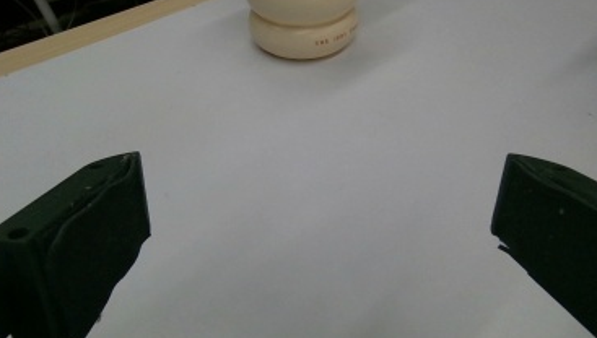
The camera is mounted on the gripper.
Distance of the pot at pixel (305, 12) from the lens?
28.0 cm
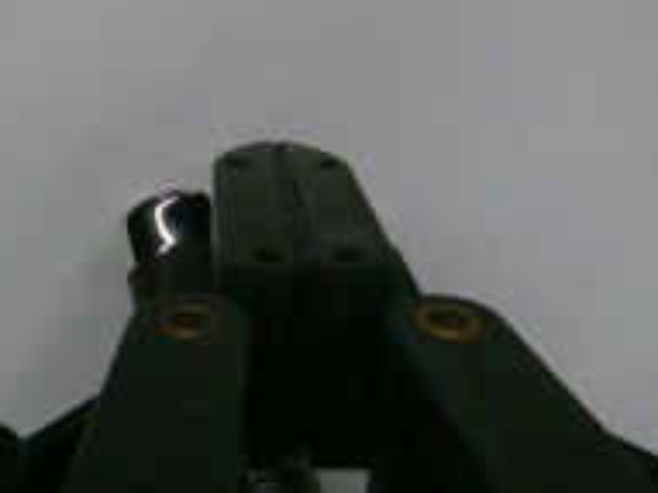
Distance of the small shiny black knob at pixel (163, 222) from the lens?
11.3 cm
